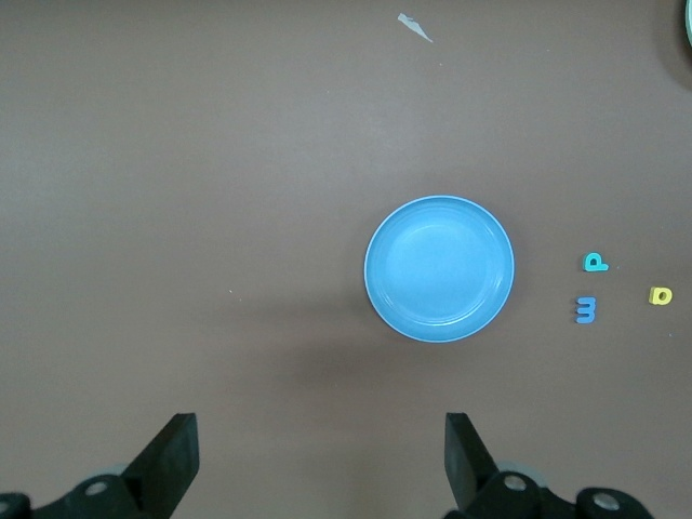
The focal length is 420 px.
estimated 3D distance, the spot at pixel (271, 347) to the spot at pixel (193, 307) = 12.5 cm.
estimated 3D distance, the spot at pixel (446, 296) to the spot at pixel (509, 62) = 31.6 cm.
estimated 3D distance, the spot at pixel (638, 468) to the spot at pixel (661, 158) = 44.5 cm.
estimated depth of the spot at pixel (509, 62) = 53.5 cm.
the spot at pixel (271, 347) depth estimate = 59.5 cm.
